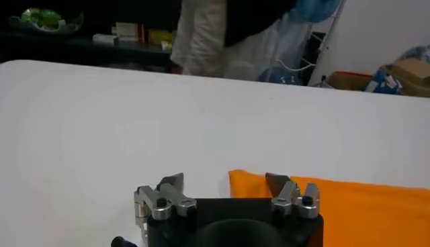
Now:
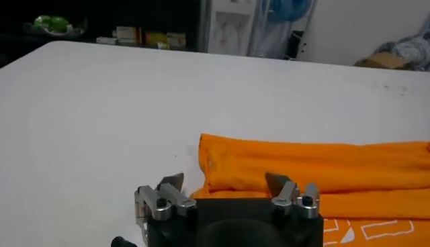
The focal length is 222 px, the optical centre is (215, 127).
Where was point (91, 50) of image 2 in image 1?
[64, 77]
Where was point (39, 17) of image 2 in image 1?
[28, 10]
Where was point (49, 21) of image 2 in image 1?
[39, 15]
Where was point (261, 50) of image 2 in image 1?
[277, 53]
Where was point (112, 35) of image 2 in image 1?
[111, 32]
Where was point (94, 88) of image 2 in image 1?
[47, 169]
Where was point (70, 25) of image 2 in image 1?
[62, 21]
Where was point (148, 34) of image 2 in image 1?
[152, 32]
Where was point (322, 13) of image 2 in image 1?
[346, 13]
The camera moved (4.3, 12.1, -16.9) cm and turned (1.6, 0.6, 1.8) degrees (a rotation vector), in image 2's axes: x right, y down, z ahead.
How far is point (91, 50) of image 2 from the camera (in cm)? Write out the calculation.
Same point in image 1: (64, 77)
Lens distortion: small
With the camera's turn undone = (64, 77) rotated by (-1.6, -0.6, -1.8) degrees = (60, 88)
Shift in y = 88 - 50 = 38 px
Pixels from centre = 88 - 127 = -39 px
Depth = (focal length · move down - pixels from centre · move ahead) / shift = (222 · 12.1 - (-39) · (-16.9)) / 38 = (2686.2 - 659.1) / 38 = 2027.1 / 38 = 53.3 cm
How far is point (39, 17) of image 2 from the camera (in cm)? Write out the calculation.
Same point in image 1: (28, 10)
Lens distortion: small
With the camera's turn undone = (28, 10) rotated by (-1.6, -0.6, -1.8) degrees = (23, 23)
Shift in x = 23 - 39 = -16 px
Pixels from centre = 23 - 215 = -192 px
Depth = (focal length · move right - pixels from centre · move ahead) / shift = (222 · 4.3 - (-192) · (-16.9)) / (-16) = (954.6 - 3244.8) / (-16) = -2290.2 / (-16) = 143.1 cm
